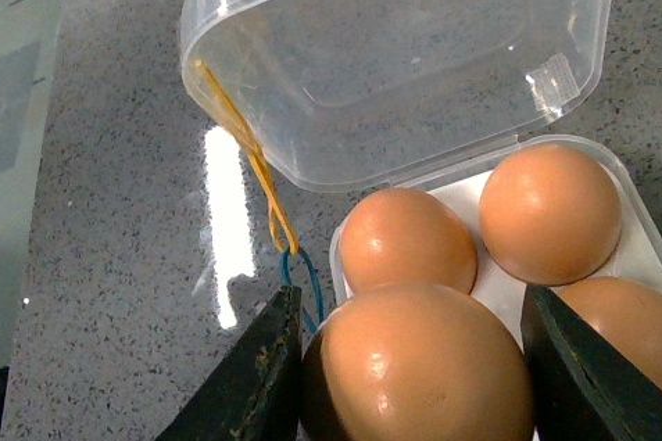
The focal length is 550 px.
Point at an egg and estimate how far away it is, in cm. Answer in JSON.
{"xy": [418, 416], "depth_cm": 7.8}
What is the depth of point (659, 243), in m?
0.16
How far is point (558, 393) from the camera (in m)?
0.08
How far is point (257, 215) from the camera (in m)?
0.26
